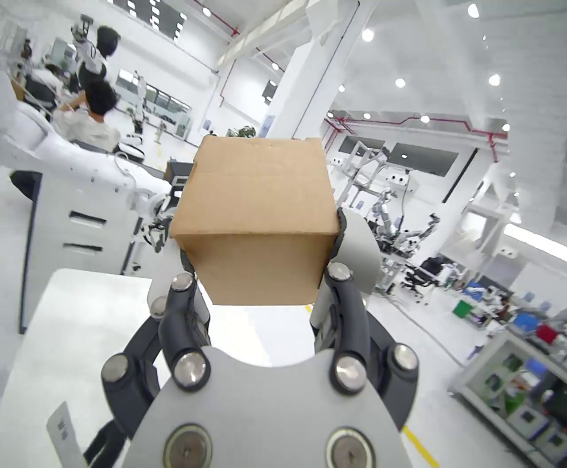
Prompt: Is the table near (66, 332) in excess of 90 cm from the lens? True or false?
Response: False

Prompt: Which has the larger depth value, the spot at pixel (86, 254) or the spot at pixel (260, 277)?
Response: The spot at pixel (86, 254)

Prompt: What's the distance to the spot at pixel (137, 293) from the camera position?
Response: 65.6 cm

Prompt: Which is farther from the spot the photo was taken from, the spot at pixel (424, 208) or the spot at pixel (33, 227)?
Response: The spot at pixel (424, 208)

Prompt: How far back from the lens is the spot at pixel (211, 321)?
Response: 69.8 cm

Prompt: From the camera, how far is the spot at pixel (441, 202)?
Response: 605.3 cm

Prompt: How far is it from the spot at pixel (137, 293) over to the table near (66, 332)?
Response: 20.5 cm

